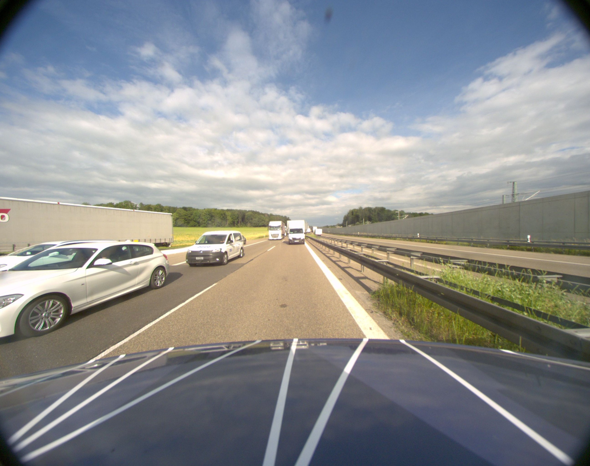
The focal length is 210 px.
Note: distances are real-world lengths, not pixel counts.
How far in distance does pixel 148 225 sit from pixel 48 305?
64.2 ft

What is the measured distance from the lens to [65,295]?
3608mm

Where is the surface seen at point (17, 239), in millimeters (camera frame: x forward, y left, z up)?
(12245, 16453, -215)

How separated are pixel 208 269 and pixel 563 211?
101 feet

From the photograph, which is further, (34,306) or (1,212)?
(1,212)

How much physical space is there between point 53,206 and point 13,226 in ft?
7.20

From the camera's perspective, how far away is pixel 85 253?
4.55 meters

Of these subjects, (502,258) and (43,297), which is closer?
(43,297)

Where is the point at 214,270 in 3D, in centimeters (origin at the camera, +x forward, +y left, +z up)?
(952, 377, -163)

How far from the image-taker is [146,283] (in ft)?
18.2

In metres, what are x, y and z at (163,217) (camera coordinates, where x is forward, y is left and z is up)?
(21.84, 13.96, 1.90)

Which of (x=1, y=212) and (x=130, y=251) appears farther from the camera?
(x=1, y=212)

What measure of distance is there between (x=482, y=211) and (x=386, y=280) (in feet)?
109

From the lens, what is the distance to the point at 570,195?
18891mm

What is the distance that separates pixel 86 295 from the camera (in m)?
3.98

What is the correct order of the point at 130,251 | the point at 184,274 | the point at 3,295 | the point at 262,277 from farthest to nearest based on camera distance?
the point at 184,274 → the point at 262,277 → the point at 130,251 → the point at 3,295

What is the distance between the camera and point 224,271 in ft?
29.9

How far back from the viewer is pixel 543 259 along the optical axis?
12.3 m

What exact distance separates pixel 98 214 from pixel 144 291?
15988mm

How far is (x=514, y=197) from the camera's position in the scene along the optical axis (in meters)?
43.6

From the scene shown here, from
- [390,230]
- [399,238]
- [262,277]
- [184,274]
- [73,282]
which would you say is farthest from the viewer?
[390,230]

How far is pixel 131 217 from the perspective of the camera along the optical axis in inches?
733

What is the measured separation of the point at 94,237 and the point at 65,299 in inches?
663
